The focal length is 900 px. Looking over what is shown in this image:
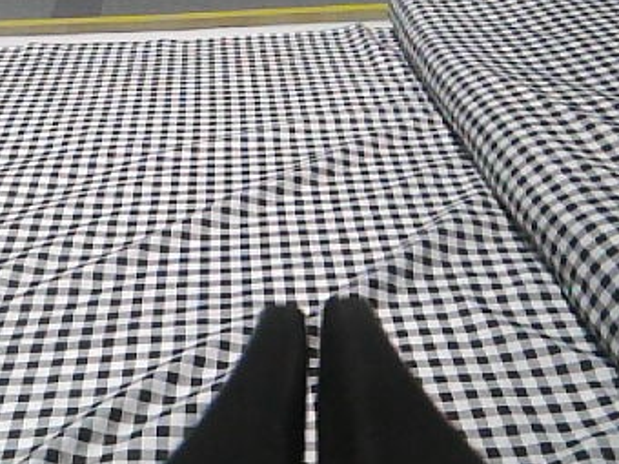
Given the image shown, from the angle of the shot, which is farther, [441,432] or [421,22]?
[421,22]

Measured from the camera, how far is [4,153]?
1.138 m

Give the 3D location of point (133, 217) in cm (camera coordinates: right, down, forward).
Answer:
(-19.3, -1.6, 99.9)

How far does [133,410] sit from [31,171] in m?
0.452

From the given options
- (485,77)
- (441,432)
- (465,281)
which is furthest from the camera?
(485,77)

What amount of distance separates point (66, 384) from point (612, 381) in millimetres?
452

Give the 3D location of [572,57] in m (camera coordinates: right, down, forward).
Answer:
(0.343, -0.227, 1.159)

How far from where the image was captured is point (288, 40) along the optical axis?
1.444 meters

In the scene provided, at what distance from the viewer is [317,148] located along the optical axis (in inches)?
44.09

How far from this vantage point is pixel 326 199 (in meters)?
1.017

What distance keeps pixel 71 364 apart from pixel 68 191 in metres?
0.308

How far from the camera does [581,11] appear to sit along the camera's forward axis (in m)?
1.278

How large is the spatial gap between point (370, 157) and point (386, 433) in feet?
3.340

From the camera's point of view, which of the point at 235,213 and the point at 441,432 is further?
the point at 235,213

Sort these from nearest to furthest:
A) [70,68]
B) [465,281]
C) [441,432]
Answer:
[441,432]
[465,281]
[70,68]

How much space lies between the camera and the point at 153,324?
0.843 m

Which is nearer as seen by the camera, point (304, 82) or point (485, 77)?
point (485, 77)

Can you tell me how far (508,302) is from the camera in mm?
851

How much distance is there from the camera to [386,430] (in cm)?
8.6

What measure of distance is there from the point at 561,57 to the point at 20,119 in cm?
72.8

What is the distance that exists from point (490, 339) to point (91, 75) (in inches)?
31.19

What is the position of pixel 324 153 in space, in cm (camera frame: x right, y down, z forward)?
(2.0, -9.6, 110.9)

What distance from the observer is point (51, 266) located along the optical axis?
3.035 feet
